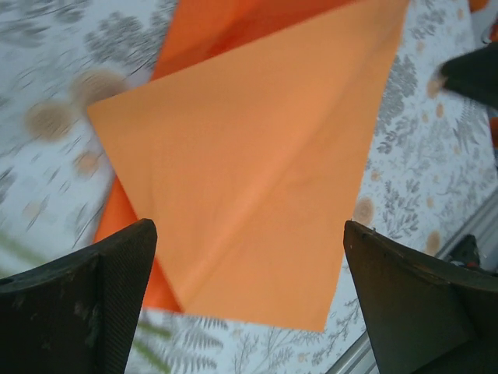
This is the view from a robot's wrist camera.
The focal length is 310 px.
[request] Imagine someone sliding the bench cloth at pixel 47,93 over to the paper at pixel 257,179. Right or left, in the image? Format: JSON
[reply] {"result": "right"}
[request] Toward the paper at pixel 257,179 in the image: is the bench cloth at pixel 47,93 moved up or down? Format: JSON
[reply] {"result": "down"}
